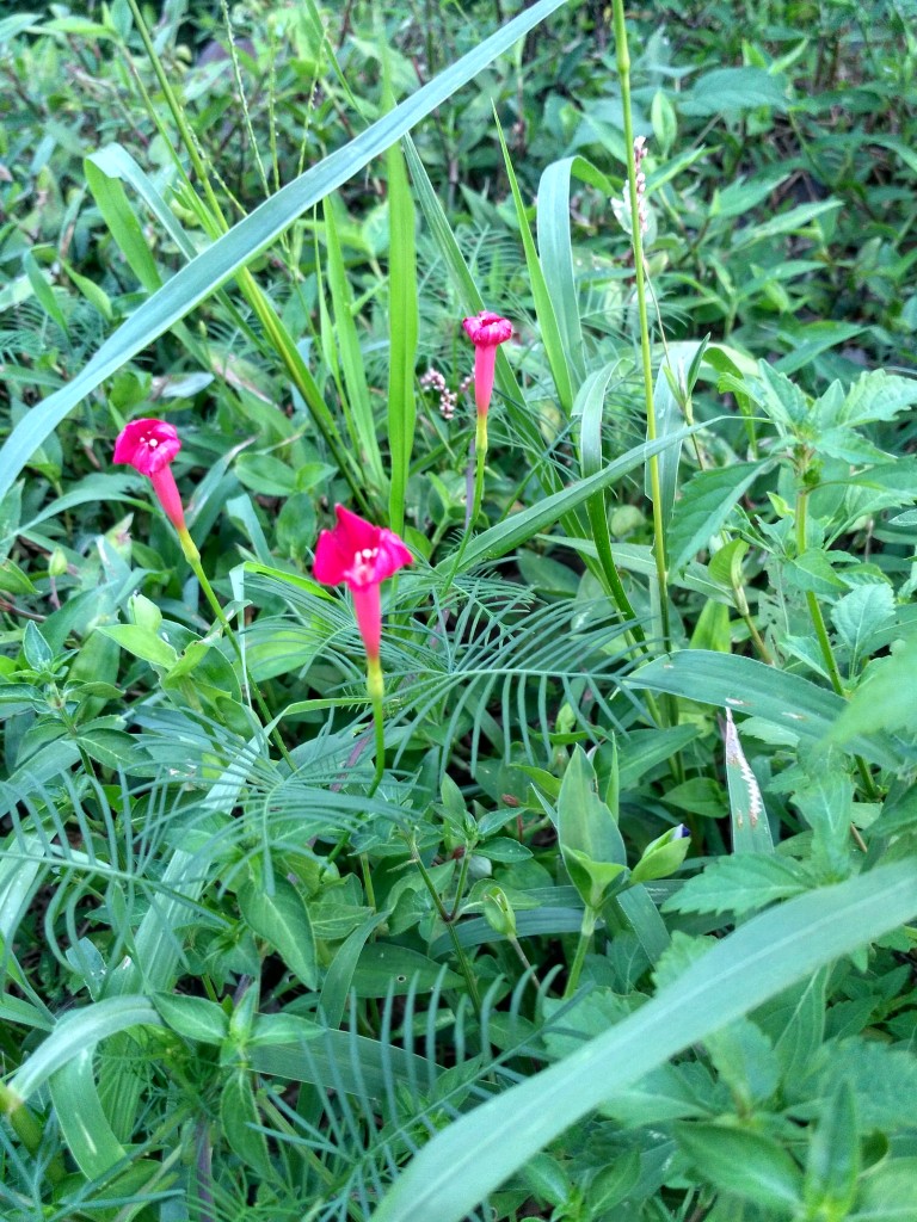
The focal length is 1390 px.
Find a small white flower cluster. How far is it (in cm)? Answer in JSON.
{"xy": [641, 181], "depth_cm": 41.9}
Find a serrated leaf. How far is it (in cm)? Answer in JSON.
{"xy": [740, 884], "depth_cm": 31.8}
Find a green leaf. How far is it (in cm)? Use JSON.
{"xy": [401, 334], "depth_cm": 47.0}
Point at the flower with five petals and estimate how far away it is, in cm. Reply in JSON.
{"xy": [361, 568], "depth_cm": 33.0}
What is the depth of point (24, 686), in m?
0.411
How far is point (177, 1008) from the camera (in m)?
0.337
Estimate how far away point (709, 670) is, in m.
0.384
